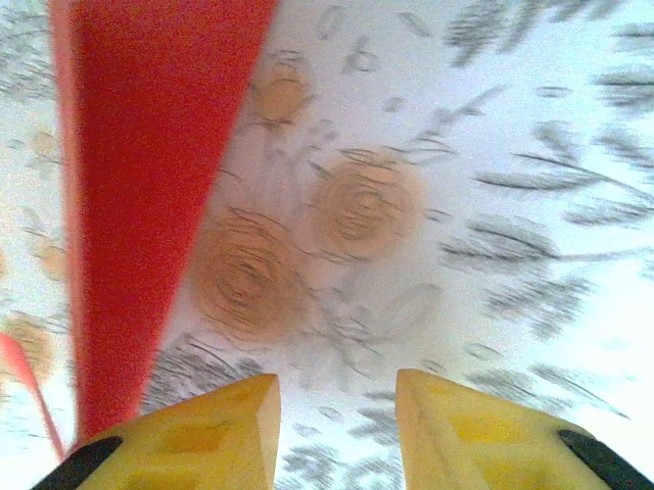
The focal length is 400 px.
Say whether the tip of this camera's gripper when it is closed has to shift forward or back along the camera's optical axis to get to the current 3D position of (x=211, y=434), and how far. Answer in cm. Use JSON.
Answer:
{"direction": "back", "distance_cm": 2.2}

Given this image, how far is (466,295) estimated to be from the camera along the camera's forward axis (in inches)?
4.00

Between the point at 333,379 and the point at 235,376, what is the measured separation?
0.109ft

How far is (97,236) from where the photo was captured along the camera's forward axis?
0.14 meters

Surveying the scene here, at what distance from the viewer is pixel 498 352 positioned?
3.98 inches

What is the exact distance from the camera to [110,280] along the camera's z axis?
13.8 cm

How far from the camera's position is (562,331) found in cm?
9.6

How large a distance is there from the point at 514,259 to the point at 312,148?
0.06 meters

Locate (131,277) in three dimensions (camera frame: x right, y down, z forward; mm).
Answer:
(-68, 11, 135)

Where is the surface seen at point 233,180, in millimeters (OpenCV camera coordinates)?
(-29, -19, 117)

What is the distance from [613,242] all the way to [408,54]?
0.07 meters

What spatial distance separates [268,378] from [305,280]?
0.114 ft

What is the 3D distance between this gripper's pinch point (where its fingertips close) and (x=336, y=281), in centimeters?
3.0

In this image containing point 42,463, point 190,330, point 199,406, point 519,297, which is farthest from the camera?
point 42,463

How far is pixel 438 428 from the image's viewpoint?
6.5 centimetres

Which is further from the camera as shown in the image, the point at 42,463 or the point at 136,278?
the point at 42,463

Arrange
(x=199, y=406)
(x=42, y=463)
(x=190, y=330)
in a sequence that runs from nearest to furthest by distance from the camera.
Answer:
1. (x=199, y=406)
2. (x=190, y=330)
3. (x=42, y=463)

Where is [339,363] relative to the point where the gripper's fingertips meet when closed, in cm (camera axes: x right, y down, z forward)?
(0.1, 0.0, 2.2)

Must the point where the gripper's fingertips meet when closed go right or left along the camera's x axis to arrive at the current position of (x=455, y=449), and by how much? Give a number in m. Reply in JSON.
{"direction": "right", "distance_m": 0.017}

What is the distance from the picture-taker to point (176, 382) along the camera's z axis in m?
0.14

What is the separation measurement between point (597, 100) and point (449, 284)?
5.3 cm

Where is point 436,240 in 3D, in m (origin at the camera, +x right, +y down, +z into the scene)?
(0.027, -0.001, 0.102)

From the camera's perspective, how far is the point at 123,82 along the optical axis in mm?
125

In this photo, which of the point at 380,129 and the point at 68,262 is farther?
the point at 68,262

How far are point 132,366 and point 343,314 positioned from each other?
8.2cm

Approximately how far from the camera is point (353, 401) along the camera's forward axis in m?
0.12
